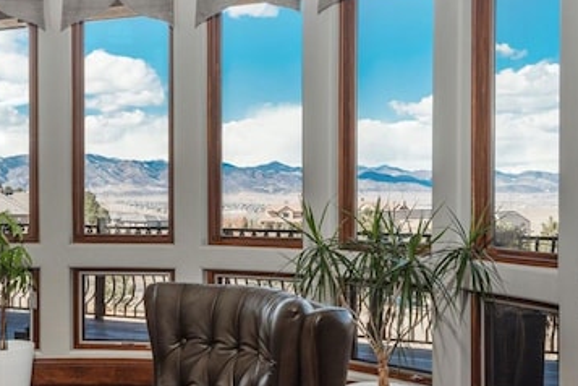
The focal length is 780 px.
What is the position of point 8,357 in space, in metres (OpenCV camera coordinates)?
(-1.70, 1.00, 4.62)

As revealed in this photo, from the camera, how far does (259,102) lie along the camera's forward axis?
16.7ft

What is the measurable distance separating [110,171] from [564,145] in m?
3.02

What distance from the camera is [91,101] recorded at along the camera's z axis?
533 cm

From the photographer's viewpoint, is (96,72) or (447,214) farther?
(96,72)

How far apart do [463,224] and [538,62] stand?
2.88ft

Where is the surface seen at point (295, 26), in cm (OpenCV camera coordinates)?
(4, -105, 501)

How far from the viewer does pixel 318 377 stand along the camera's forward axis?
217 cm

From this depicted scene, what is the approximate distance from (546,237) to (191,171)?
2.31 metres

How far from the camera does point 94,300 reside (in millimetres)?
5380

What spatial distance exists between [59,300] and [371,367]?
85.3 inches

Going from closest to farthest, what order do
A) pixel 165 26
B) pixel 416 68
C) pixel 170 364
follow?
pixel 170 364 → pixel 416 68 → pixel 165 26

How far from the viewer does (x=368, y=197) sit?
466cm

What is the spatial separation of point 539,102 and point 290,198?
1.73m

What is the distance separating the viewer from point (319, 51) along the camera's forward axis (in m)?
4.73

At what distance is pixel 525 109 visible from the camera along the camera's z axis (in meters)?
3.91

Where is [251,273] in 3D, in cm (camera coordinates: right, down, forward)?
(-24, 52, 507)

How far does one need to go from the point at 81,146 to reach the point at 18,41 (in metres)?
0.85

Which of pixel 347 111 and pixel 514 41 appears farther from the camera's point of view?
pixel 347 111

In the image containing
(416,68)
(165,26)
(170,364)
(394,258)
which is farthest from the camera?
(165,26)

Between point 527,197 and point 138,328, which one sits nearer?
point 527,197

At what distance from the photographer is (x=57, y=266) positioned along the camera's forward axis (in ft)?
17.2

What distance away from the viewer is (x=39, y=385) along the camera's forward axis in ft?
17.1
